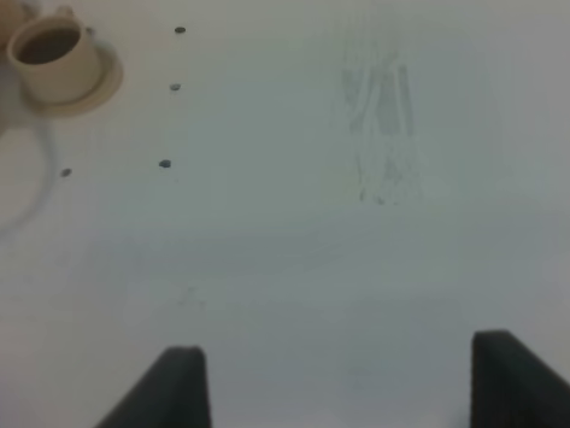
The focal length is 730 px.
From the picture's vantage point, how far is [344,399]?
1.251 feet

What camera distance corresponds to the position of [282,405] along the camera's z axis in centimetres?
38.4

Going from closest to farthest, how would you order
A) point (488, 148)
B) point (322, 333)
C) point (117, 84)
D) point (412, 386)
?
1. point (412, 386)
2. point (322, 333)
3. point (488, 148)
4. point (117, 84)

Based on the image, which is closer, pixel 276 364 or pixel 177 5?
pixel 276 364

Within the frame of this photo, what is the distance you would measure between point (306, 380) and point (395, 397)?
0.154ft

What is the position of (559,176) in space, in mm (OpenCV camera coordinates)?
(169, -23, 448)

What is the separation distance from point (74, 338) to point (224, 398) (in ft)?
0.320

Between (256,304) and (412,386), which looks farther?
(256,304)

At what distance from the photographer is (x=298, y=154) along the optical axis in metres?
0.485

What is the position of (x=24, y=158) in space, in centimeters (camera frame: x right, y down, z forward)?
(-17.9, -3.8, 51.3)

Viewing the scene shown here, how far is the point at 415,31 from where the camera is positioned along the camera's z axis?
1.779ft

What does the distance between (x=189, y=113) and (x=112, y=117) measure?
0.056m

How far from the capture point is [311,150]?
19.15 inches

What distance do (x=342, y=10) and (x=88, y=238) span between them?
26.2 centimetres

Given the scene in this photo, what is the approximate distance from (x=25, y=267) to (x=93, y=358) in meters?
0.083

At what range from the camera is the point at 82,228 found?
1.543 ft

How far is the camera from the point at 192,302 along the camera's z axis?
0.428 m

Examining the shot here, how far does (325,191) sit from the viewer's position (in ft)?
1.523

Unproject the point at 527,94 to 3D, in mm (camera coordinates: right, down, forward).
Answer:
(164, -81, 491)

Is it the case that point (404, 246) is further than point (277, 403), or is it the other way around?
point (404, 246)

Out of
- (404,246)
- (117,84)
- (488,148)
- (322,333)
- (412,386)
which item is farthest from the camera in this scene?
(117,84)

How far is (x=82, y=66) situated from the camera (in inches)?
20.46

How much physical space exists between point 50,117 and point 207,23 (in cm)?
14.2
